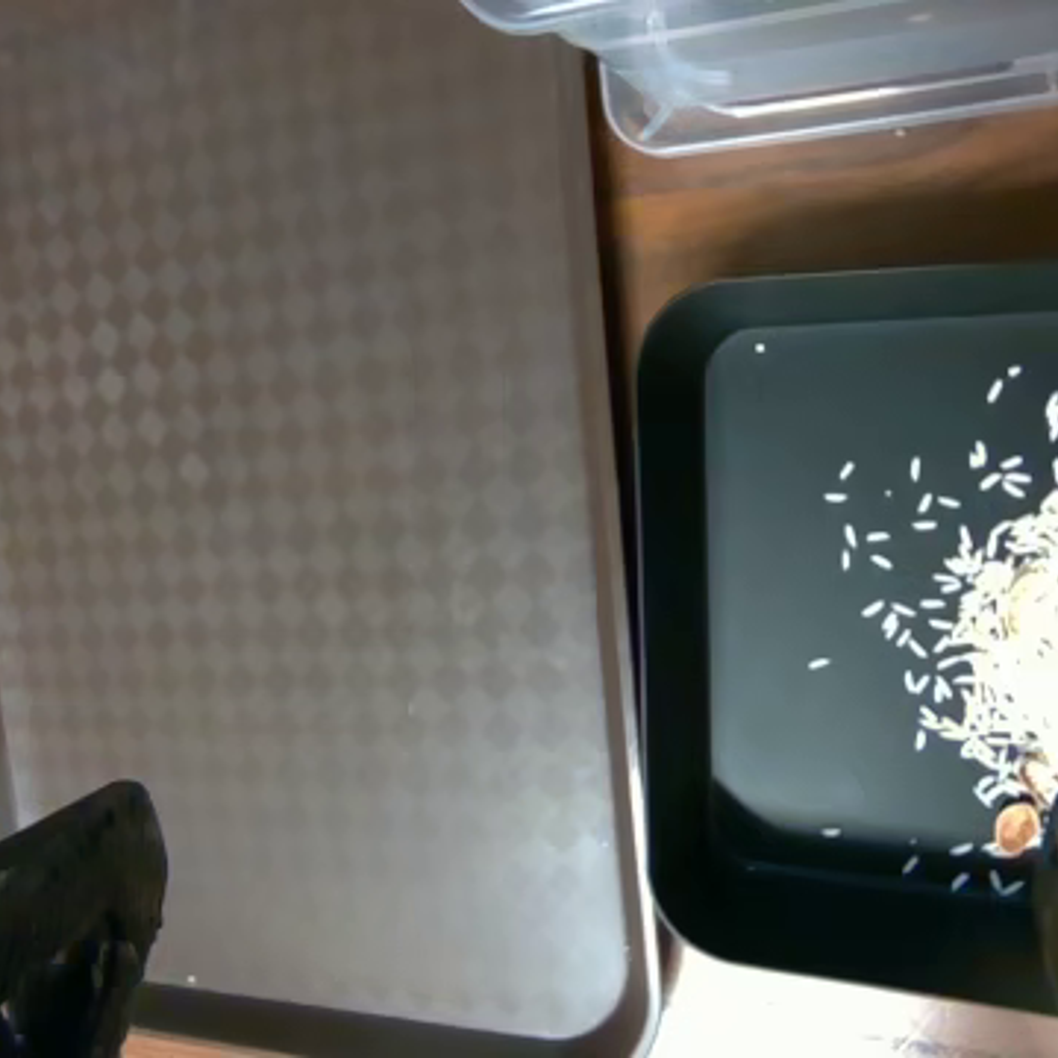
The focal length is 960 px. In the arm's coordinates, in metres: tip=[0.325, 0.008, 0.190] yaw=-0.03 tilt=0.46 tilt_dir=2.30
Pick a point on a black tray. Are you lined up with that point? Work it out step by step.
Black tray: pixel (809, 371)
Spot straight below the gripper: (807, 580)
Error right in the picture ≈ -0.001 m
Error up in the picture ≈ 0.061 m
Picture right, in the arm's axes = (cos(yaw), sin(yaw)) = (cos(-0.03), sin(-0.03)) = (1.000, -0.030)
Picture up, in the arm's axes = (-sin(yaw), cos(yaw)) = (0.030, 1.000)
Move = error right × picture right + error up × picture up = -0.001 × (1.000, -0.030) + 0.061 × (0.030, 1.000) = (0.001, 0.061) m
Goal = tip + move = (0.325, 0.008) + (0.001, 0.061) = (0.326, 0.069) m
Distance to move = √(0.001² + 0.061²) = 0.061 m
Lined up (within 0.02 m)? 0.061 ≥ 0.02, so no
